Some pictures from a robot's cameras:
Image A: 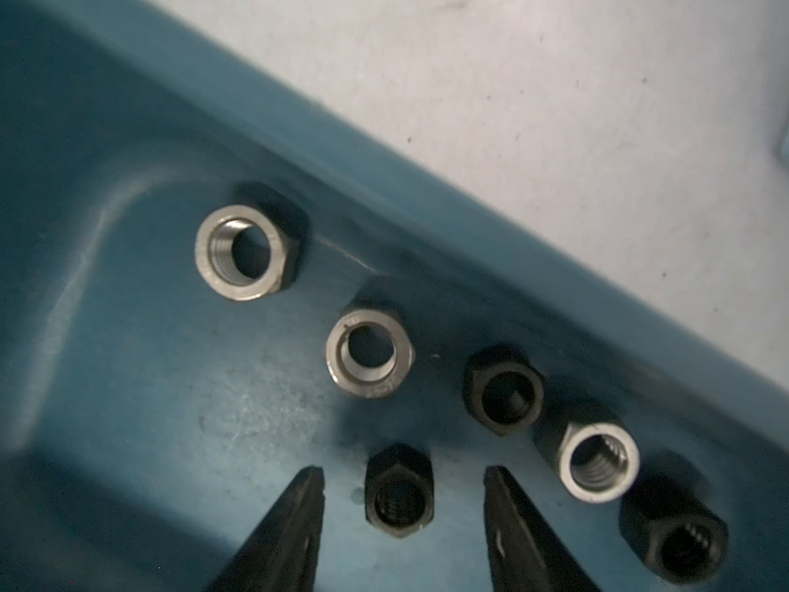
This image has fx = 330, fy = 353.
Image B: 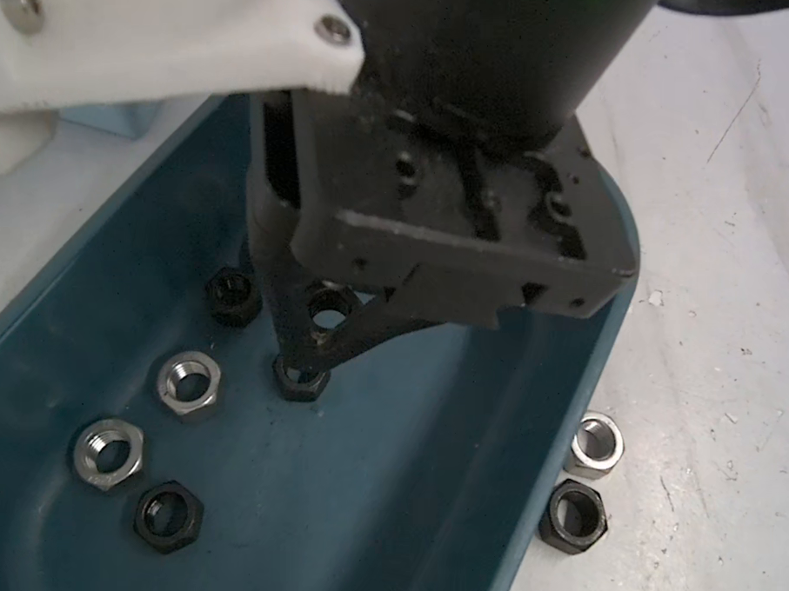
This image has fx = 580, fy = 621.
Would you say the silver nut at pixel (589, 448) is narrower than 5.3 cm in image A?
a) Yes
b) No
a)
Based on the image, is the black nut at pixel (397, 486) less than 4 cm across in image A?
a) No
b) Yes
b)
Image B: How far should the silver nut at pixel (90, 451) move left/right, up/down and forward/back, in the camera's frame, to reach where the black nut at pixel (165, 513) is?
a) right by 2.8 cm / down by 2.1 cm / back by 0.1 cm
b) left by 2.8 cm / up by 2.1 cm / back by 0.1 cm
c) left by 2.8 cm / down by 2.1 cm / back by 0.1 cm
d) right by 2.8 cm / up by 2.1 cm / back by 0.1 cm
a)
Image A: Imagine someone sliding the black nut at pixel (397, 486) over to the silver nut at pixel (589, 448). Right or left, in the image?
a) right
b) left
a)
